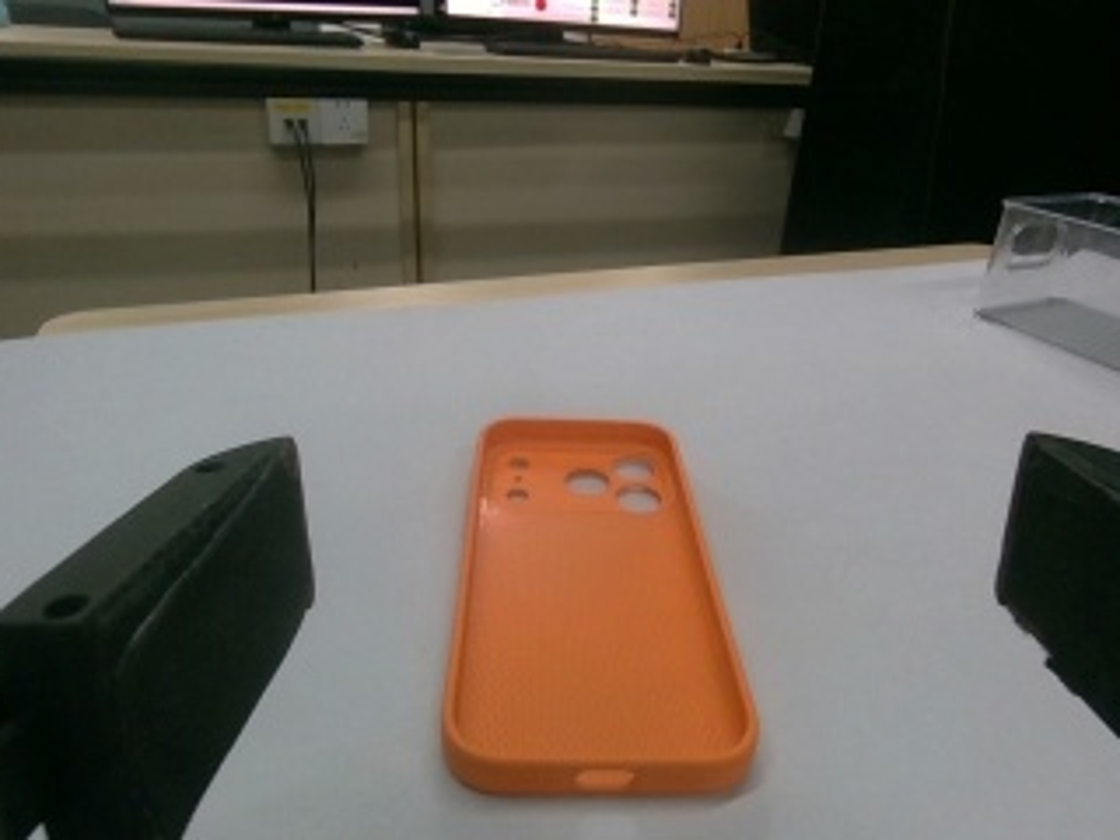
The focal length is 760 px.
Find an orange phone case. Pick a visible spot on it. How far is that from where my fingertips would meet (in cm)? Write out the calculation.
Where the fingertips would meet: pixel (643, 470), depth ~ 11.4 cm
Orange phone case: pixel (596, 691), depth ~ 20.3 cm
Forward = object depth - fingertip depth = 20.3 - 11.4 = 8.9 cm
Right of the fingertips ~ -0.5 cm
Down from the fingertips ~ 6.5 cm
Straight-line distance = sqrt(forward**2 + right**2 + down**2) = sqrt(8.9**2 + (-0.5)**2 + 6.5**2) = 11.0 cm
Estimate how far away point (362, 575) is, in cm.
23.8
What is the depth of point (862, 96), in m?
1.381
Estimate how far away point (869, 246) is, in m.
1.496
